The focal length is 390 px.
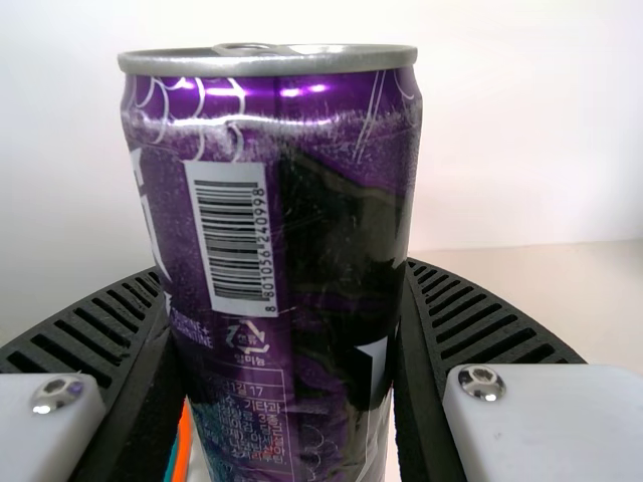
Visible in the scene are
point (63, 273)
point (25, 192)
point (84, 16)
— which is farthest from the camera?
point (63, 273)

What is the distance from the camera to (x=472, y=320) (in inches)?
3.61

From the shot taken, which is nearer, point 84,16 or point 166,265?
point 166,265

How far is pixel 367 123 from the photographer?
0.063 meters

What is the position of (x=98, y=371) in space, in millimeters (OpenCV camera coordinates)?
(-44, 27, 78)

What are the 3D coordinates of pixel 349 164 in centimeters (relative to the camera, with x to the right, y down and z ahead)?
(0.4, -1.1, 6.4)

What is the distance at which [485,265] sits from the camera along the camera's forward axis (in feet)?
1.332

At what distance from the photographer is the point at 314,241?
68mm

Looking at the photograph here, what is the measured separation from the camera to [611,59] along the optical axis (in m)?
0.279

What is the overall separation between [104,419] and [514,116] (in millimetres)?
332

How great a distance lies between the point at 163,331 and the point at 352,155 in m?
0.062

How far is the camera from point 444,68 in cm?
27.7

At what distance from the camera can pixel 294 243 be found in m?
0.068

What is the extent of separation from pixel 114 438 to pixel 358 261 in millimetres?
52

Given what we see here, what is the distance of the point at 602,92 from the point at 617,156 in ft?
0.249

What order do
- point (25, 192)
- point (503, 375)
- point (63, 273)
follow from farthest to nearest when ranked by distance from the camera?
point (63, 273) > point (25, 192) > point (503, 375)

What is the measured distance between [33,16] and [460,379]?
0.310 m

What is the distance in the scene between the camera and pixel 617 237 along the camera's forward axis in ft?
1.384

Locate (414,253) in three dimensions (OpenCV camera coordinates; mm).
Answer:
(99, 20, 419)

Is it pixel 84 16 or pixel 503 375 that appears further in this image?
pixel 84 16

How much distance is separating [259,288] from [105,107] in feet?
0.921

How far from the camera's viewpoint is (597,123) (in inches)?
12.47

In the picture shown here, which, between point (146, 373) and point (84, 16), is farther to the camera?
point (84, 16)
